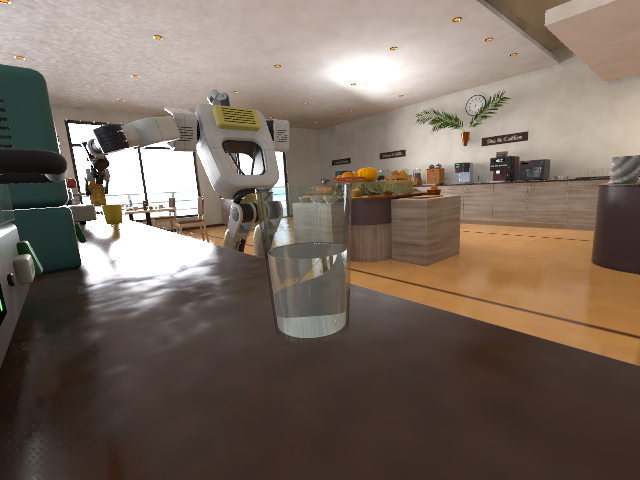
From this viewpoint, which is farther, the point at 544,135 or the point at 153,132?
the point at 544,135

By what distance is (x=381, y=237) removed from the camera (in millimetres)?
3897

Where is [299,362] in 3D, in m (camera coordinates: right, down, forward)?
(-0.013, 0.078, 0.195)

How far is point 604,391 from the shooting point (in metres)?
0.155

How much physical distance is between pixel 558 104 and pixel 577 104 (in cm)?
29.1

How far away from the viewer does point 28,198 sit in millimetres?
445

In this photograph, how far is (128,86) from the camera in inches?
220.88

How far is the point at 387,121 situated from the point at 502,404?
9.406m

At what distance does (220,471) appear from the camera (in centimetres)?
12.2

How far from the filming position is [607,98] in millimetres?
5256

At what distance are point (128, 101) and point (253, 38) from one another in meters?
3.985

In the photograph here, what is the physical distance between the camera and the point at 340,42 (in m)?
4.339

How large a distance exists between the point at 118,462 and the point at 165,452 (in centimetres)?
1.8

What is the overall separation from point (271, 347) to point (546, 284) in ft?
10.956

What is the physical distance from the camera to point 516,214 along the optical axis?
596.4 cm

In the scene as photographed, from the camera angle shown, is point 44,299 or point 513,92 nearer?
point 44,299

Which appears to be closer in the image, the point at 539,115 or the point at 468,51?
the point at 468,51

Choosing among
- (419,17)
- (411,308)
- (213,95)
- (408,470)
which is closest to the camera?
(408,470)

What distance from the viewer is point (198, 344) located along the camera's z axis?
225 mm

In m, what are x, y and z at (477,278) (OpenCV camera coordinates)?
(1.575, 0.385, 3.064)

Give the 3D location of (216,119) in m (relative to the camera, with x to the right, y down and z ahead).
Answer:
(-0.542, -0.631, 1.606)

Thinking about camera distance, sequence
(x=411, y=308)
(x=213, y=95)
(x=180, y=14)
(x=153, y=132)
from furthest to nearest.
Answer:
1. (x=180, y=14)
2. (x=213, y=95)
3. (x=153, y=132)
4. (x=411, y=308)

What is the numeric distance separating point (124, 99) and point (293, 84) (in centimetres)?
354.9
